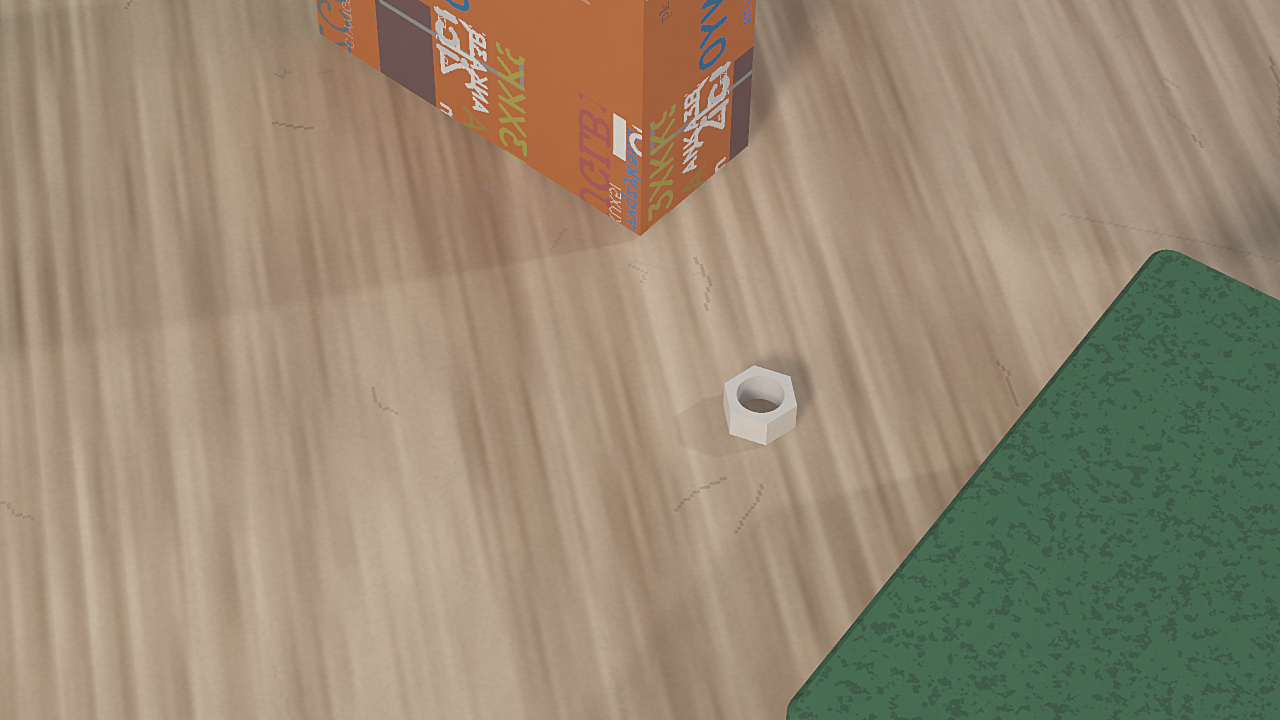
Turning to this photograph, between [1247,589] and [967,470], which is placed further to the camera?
[967,470]

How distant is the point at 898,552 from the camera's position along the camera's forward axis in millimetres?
395

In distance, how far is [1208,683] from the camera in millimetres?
335

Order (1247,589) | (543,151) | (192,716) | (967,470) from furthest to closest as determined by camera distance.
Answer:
(543,151), (967,470), (192,716), (1247,589)

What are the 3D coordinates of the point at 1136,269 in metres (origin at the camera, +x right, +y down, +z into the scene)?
(0.075, -0.014, 0.431)

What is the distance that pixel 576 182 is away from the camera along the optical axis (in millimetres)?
436

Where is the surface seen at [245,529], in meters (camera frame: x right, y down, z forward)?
(-0.055, 0.024, 0.397)

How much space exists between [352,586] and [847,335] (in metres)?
0.084

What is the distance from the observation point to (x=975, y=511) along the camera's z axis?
1.152 ft

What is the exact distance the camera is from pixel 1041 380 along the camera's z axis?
41.6 cm

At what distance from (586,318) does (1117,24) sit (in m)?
0.108

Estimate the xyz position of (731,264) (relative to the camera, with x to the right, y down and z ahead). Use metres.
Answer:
(0.014, -0.014, 0.431)

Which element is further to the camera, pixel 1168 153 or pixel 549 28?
pixel 1168 153

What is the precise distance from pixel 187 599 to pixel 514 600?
0.045 m

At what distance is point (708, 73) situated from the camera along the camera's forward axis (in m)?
0.423

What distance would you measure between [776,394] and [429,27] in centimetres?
8.2

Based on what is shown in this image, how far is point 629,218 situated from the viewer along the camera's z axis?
43.2 centimetres

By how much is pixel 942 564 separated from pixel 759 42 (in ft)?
0.463

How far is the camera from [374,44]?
45.3 cm

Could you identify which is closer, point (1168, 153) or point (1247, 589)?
point (1247, 589)

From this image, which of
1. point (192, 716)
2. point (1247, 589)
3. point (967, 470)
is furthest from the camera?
point (967, 470)

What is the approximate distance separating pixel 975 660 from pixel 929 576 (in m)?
0.013

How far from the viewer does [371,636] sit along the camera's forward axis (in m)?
0.385
